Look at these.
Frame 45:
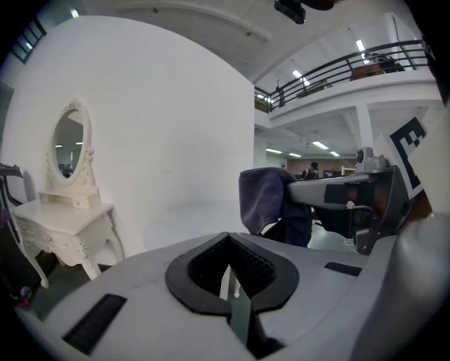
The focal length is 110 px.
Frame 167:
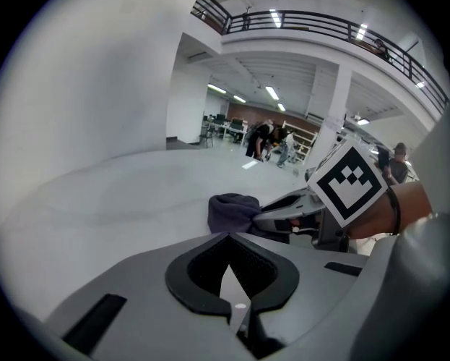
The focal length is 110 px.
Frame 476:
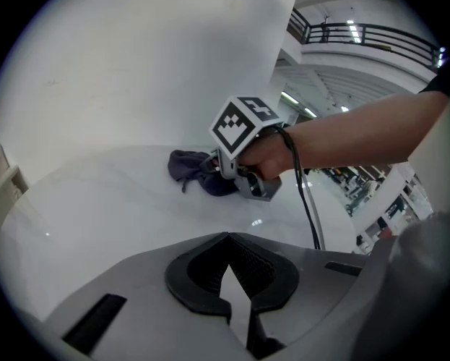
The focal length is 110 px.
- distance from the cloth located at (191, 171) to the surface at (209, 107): 24.0 cm.
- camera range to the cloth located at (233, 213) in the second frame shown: 17.5 cm.
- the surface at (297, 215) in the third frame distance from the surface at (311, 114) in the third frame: 572.7 cm.
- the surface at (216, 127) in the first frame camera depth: 89.1 cm.
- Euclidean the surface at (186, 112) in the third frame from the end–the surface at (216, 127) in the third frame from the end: 28.2 cm.
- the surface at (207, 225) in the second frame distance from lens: 18.3 cm.
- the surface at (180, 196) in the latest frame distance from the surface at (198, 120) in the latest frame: 27.6 cm.
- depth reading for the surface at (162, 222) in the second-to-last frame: 16.4 cm.
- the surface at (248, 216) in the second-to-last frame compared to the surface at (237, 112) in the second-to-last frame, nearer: The surface at (248, 216) in the second-to-last frame.
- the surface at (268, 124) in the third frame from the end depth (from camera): 296.4 cm.
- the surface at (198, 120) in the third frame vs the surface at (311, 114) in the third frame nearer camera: The surface at (198, 120) in the third frame.
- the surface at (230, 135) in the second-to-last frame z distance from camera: 458.7 cm.
